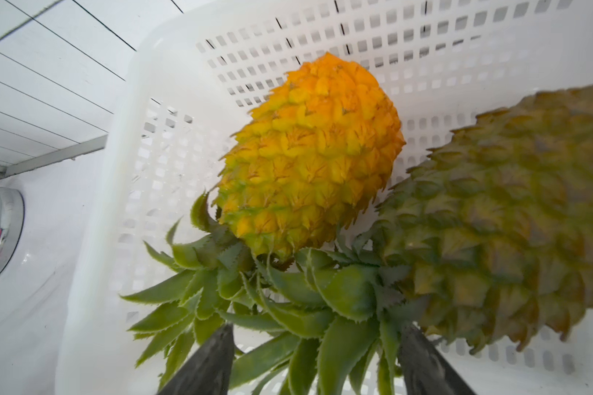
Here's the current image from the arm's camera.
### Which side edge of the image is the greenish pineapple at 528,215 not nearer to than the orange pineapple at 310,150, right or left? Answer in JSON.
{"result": "left"}

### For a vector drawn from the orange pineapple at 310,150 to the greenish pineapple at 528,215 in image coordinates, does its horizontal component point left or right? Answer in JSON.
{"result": "right"}

